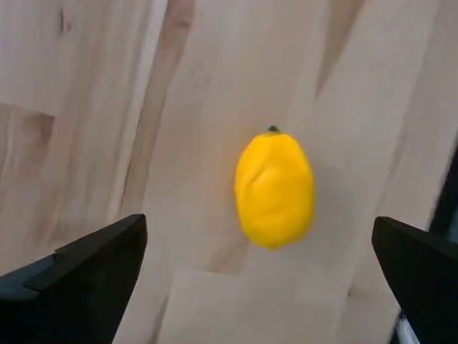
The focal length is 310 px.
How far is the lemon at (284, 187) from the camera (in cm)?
17.2
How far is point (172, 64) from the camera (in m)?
0.183
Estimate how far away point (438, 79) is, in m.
0.223
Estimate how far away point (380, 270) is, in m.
0.242
